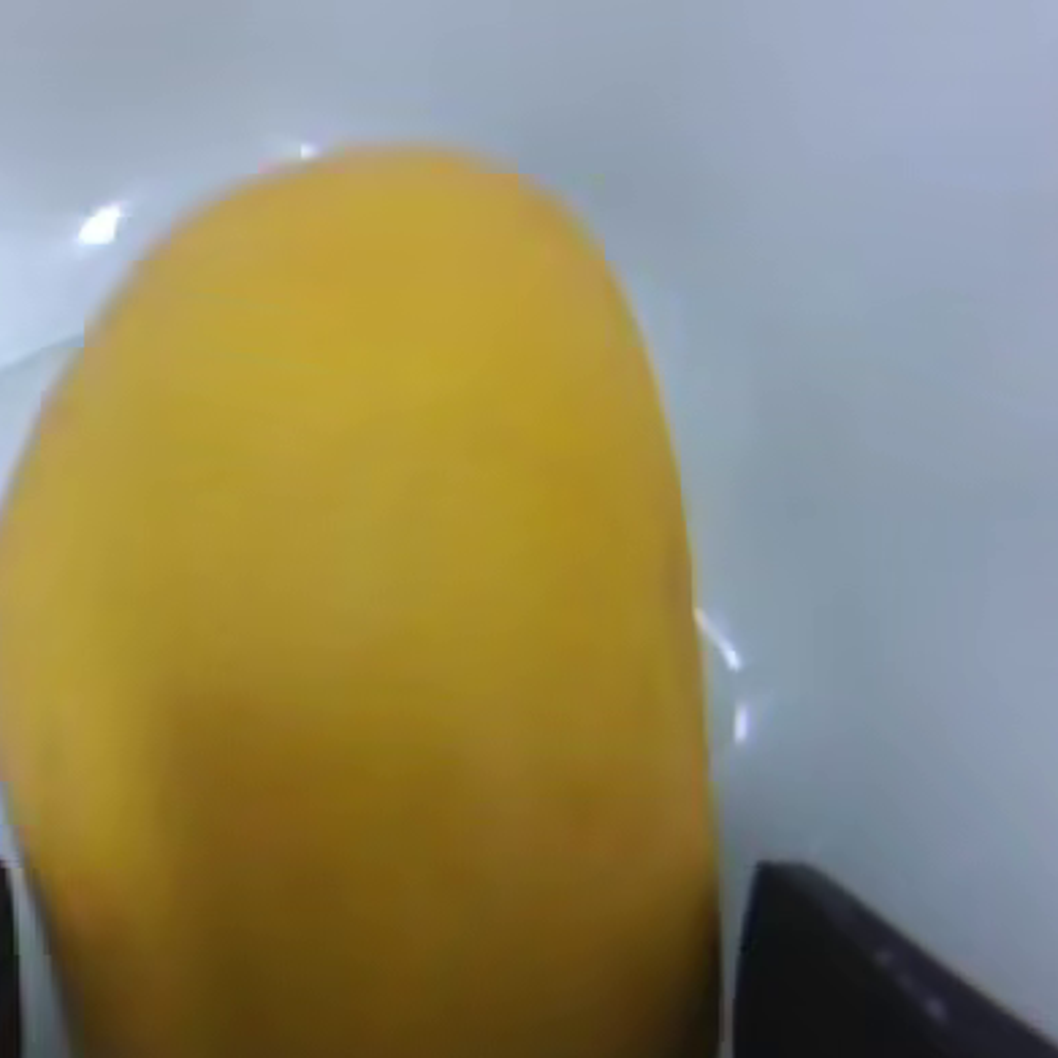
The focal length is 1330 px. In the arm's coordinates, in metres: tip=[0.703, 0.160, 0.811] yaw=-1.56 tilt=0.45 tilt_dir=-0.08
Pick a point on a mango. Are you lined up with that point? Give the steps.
Mango: pixel (345, 676)
Going straight down, the gripper lands at: (374, 996)
Gap right in the image ~ -0.005 m
Gap up in the image ~ 0.028 m
Image right, in the arm's axes = (cos(yaw), sin(yaw)) = (cos(-1.56), sin(-1.56)) = (0.011, -1.000)
Image up, in the arm's axes = (-sin(yaw), cos(yaw)) = (1.000, 0.011)
Move = gap right * image right + gap up * image up = -0.005 * (0.011, -1.000) + 0.028 * (1.000, 0.011) = (0.028, 0.005) m
New position = tip + move = (0.703, 0.160) + (0.028, 0.005) = (0.731, 0.165) m
Length of the move = sqrt(0.028**2 + 0.005**2) = 0.028 m
Lined up (within 0.02 m)? 0.028 >= 0.02, so no
